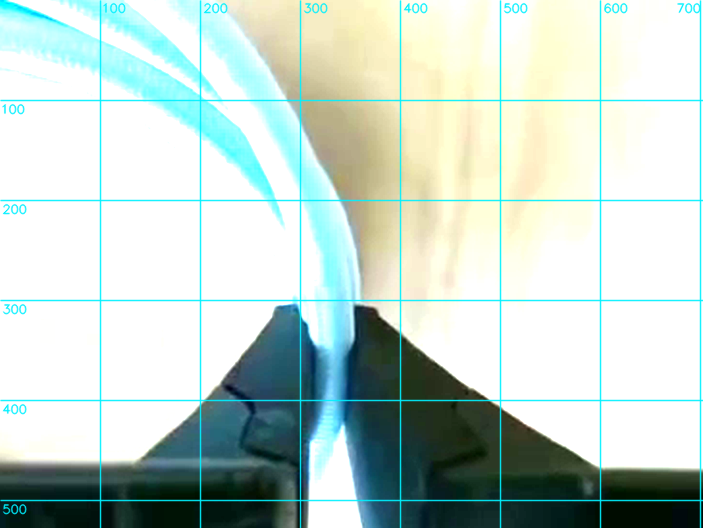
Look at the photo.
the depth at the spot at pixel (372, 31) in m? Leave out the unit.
0.095
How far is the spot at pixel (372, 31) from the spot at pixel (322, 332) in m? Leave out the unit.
0.046
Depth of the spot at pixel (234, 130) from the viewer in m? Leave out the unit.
0.086
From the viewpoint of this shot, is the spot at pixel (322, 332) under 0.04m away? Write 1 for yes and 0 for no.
0
